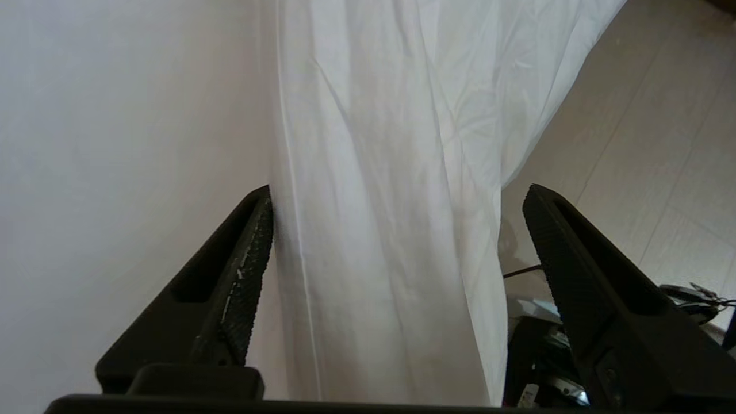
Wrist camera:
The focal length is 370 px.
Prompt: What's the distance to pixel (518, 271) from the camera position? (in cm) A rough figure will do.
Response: 88 centimetres.

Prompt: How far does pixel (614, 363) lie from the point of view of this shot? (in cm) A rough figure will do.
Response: 8 centimetres.

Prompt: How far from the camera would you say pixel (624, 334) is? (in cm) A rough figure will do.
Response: 8 centimetres.

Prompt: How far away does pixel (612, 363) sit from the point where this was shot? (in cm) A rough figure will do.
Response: 8 centimetres.

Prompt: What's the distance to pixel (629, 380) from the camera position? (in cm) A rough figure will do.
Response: 7 centimetres.

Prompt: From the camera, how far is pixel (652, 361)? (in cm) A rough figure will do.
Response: 7 centimetres.

